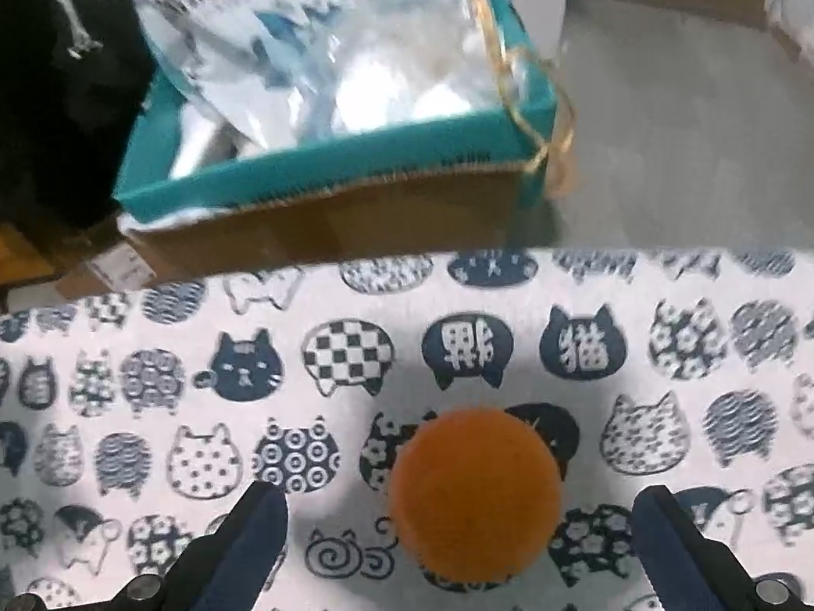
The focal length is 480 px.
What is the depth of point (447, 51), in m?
0.31
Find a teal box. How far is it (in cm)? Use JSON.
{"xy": [485, 137], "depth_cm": 31.7}
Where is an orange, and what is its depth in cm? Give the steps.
Location: (476, 483)
Endpoints: (389, 495), (561, 495)
Apparent size = 561 - 389 = 172 px
True size ~ 5.9 cm
Distance from the camera = focal length * true size / apparent size = 480 * 5.9 / 172 = 16.5 cm
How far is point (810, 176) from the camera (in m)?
0.77
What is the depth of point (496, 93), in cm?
30.3
